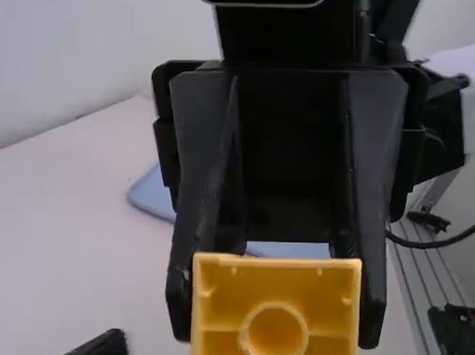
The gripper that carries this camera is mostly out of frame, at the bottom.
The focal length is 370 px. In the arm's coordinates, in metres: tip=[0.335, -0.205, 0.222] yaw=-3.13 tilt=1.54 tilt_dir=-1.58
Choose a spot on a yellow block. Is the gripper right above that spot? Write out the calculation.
Yellow block: pixel (276, 320)
Where the gripper would land: (294, 347)
Error right in the image ≈ -0.013 m
Error up in the image ≈ -0.019 m (as if seen from straight overhead; perspective puts the point's pixel above the landing spot)
Image right, in the arm's axes = (cos(yaw), sin(yaw)) = (cos(-3.13), sin(-3.13)) = (-1.000, -0.012)
Image up, in the arm's axes = (-sin(yaw), cos(yaw)) = (0.012, -1.000)
Move = error right × image right + error up × image up = -0.013 × (-1.000, -0.012) + (-0.019) × (0.012, -1.000) = (0.013, 0.019) m
Goal = tip + move = (0.335, -0.205) + (0.013, 0.019) = (0.348, -0.186) m
Distance to move = √(0.013² + 0.019²) = 0.023 m
Lined up (within 0.02 m)? 0.023 ≥ 0.02, so no
